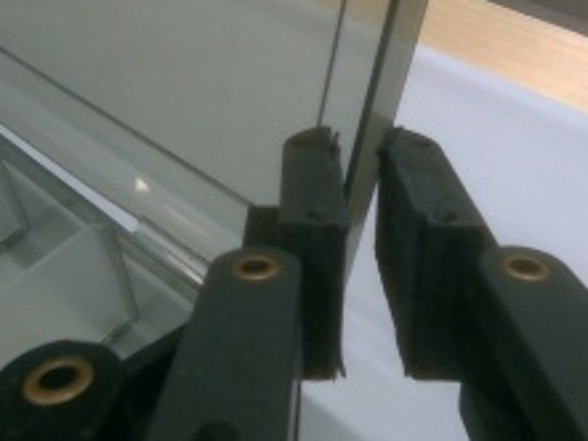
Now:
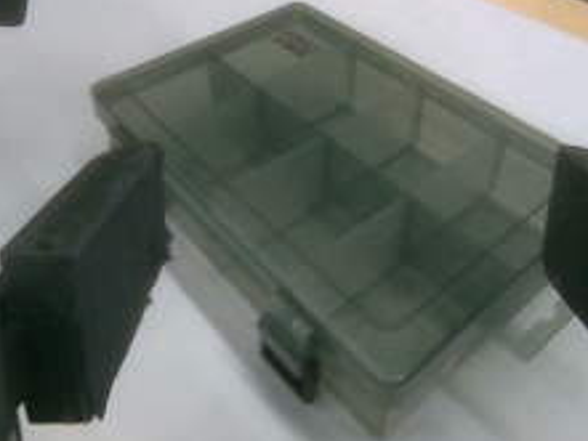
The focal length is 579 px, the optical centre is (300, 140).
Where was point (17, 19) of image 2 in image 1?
out of view
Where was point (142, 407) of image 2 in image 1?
out of view
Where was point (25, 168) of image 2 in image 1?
out of view
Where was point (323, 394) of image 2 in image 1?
out of view
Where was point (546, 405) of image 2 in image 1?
out of view
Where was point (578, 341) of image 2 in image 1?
out of view
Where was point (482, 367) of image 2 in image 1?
out of view
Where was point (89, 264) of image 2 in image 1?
on the gripper
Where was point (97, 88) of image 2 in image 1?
out of view
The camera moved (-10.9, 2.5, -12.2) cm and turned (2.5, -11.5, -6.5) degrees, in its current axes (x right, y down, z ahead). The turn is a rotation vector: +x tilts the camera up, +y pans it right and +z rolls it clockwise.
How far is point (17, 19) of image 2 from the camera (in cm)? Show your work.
In image 1: out of view, so can't triangulate
Depth ≈ 17.7 cm
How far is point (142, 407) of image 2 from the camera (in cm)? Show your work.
In image 1: out of view, so can't triangulate
Depth ≈ 20.5 cm
